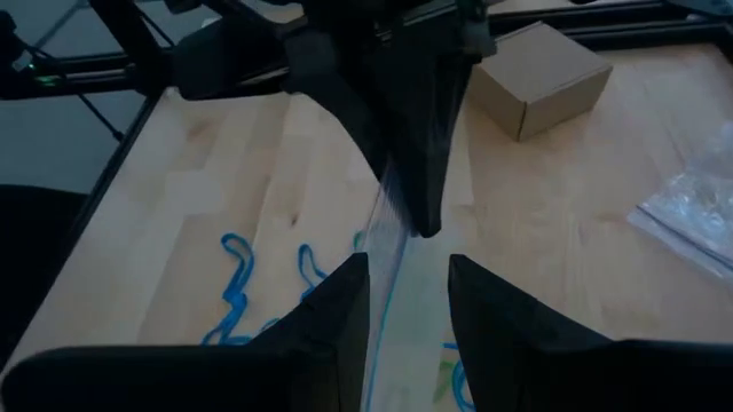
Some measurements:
- Hand cam up/down from the gripper's centerline for the small cardboard box at (538, 84): Up.
- the small cardboard box at (538, 84) lateral offset relative to the gripper: 6.1 inches to the right.
- estimated depth of the small cardboard box at (538, 84): 14.3 inches.
